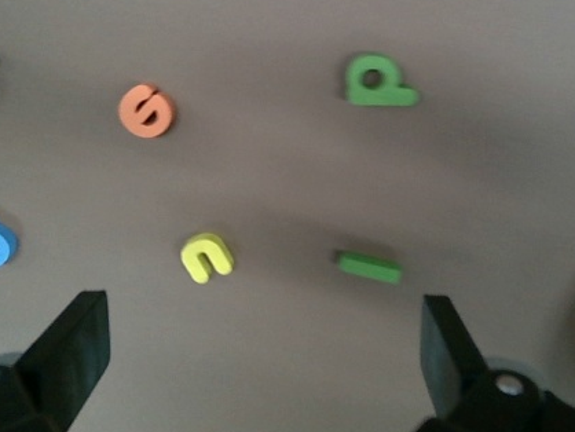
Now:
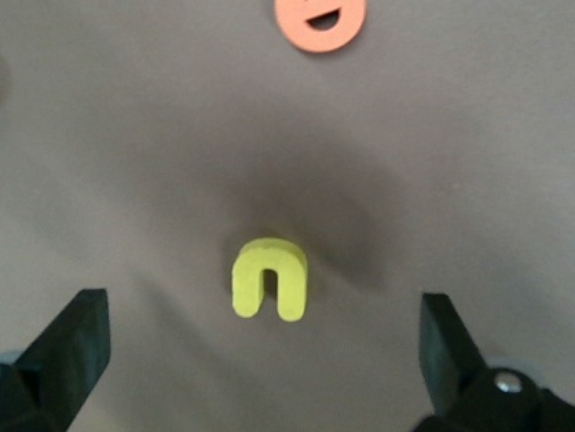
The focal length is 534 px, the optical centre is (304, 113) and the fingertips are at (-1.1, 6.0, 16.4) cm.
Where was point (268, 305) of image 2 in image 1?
[214, 270]
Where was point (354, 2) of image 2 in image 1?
[160, 102]
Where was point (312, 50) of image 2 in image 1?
[154, 136]
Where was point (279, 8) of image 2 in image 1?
[126, 124]
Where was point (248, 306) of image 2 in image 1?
[201, 276]
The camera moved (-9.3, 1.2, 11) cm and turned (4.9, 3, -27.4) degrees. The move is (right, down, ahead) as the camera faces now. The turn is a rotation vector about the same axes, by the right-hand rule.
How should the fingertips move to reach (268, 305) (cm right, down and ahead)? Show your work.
Same point in image 1: (214, 270)
Lens distortion: small
With the camera's turn undone = (214, 270) rotated by (-4.9, -3, 27.4) degrees = (107, 253)
Parallax in x = 107 - 268 = -161 px
Pixels from centre = 107 - 304 = -197 px
Depth = (focal length × move right - pixels from centre × move ahead) / parallax = (534 × (-9.3) - (-197) × 11) / (-161) = (-4966.2 - (-2167)) / (-161) = -2799.2 / (-161) = 17.4 cm
Right of the camera = (x - centre x) × depth / focal length = (268 - 304) × 17.4 / 534 = -1.2 cm
Down from the camera = (y - centre y) × depth / focal length = (305 - 113) × 17.4 / 534 = 6.3 cm
Offset = (right, down, depth) - fingertips = (-1.2, 6.3, 17.4) - (-1.1, 6.0, 16.4) = (-0.1, 0.3, 1.0) cm
Would the fingertips close on that exact spot? maybe
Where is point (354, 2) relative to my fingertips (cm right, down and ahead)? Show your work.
Same point in image 1: (160, 102)
Lens distortion: small
With the camera's turn undone = (160, 102) rotated by (-4.9, -3, 27.4) degrees = (142, 74)
Parallax in x = 142 - 354 = -212 px
Pixels from centre = 142 - 304 = -162 px
Depth = (focal length × move right - pixels from centre × move ahead) / parallax = (534 × (-9.3) - (-162) × 11) / (-212) = (-4966.2 - (-1782)) / (-212) = -3184.2 / (-212) = 15.0 cm
Right of the camera = (x - centre x) × depth / focal length = (354 - 304) × 15.0 / 534 = 1.4 cm
Down from the camera = (y - centre y) × depth / focal length = (2 - 113) × 15.0 / 534 = -3.1 cm
Offset = (right, down, depth) - fingertips = (1.4, -3.1, 15.0) - (-1.1, 6.0, 16.4) = (2.5, -9.1, -1.4) cm
Would the fingertips close on that exact spot? no
